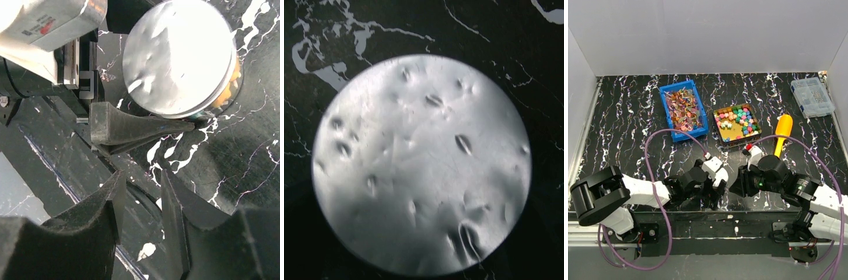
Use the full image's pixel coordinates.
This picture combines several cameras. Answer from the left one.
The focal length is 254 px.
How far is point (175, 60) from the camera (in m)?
0.178
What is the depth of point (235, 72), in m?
0.179
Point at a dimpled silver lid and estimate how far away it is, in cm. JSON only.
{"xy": [179, 55], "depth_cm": 17.7}
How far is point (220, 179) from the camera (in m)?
0.231
